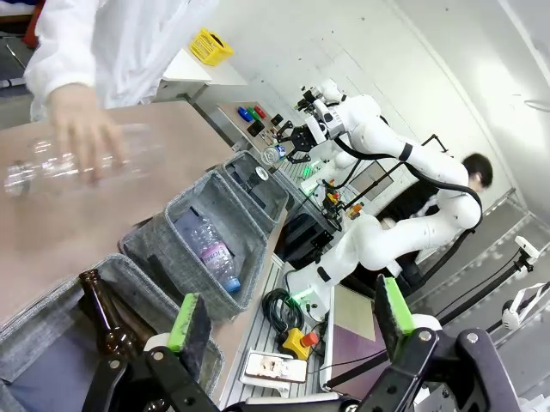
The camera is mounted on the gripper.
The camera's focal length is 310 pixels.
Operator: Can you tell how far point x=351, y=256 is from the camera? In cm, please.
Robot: 99.5 cm.
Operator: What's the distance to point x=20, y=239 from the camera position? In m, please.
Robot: 0.334 m.
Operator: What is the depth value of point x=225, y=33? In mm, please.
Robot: 2900 mm.
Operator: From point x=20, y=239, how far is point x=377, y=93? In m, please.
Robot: 3.222 m.
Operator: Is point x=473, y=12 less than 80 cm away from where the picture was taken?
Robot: No.
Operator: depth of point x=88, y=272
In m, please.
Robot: 0.311 m.
